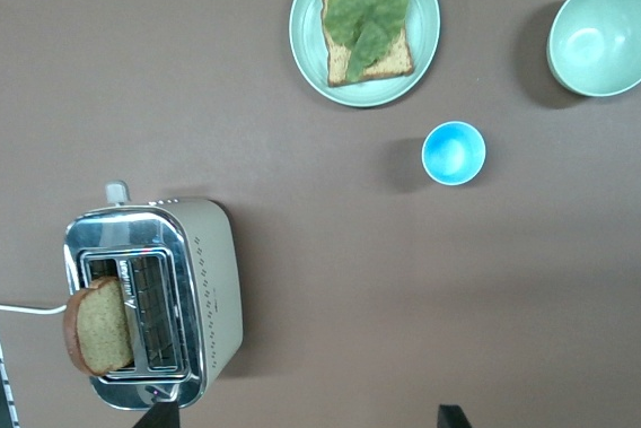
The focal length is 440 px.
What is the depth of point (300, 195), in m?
0.65
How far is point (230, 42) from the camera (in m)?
0.61
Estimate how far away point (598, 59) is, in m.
0.57
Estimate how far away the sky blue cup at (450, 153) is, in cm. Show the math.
True span ≈ 8.2 cm
Edges: (422, 153), (485, 153)
Span in the image = 485 − 422 = 63 px
Distance from the camera = focal length × true span ÷ span in the image = 440 × 8.2 ÷ 63 = 57.3 cm
